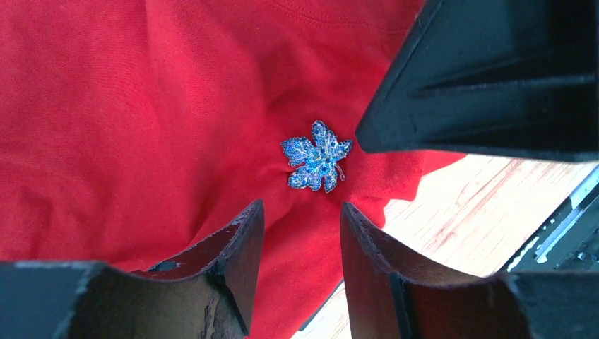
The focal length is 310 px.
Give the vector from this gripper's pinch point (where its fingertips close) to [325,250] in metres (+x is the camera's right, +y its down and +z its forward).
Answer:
(0.014, 0.030, 0.036)

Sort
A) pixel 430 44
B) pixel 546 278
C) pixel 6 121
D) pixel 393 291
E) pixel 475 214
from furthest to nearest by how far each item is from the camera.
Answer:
pixel 475 214 > pixel 6 121 > pixel 430 44 > pixel 393 291 > pixel 546 278

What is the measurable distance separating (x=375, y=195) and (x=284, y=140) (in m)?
0.063

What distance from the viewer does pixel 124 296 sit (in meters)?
0.037

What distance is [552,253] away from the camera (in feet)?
0.886

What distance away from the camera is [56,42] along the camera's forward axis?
0.508 ft

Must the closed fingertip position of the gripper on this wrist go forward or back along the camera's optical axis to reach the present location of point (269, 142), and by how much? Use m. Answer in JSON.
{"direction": "forward", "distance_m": 0.029}

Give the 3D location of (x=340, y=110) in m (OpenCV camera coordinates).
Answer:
(0.021, -0.037, 0.181)

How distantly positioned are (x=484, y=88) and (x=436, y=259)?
18.5 cm

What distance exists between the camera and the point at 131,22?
16.1 centimetres

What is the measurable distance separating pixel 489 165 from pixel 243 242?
0.226 meters

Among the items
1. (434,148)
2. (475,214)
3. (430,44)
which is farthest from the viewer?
(475,214)

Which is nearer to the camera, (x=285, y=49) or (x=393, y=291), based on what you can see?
(x=393, y=291)

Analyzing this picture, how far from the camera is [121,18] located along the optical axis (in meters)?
0.160

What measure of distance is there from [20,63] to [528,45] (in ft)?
0.699

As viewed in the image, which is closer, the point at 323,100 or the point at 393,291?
the point at 393,291

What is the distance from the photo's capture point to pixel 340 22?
0.180 metres

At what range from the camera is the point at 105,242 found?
0.170m

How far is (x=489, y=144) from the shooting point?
0.321ft

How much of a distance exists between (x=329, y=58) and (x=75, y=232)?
0.174m

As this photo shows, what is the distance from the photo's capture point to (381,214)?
19.1cm

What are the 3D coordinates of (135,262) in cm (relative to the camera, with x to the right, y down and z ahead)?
(-9.6, 5.1, 17.2)

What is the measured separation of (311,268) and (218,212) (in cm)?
6.4

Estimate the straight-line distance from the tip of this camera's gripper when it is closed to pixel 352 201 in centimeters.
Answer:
4.3

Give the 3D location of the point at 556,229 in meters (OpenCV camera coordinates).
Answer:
(0.225, 0.051, 0.269)

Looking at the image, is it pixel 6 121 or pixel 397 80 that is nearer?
pixel 397 80

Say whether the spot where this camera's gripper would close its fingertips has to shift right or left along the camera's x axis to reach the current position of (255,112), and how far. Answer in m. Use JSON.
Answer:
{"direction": "left", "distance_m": 0.028}
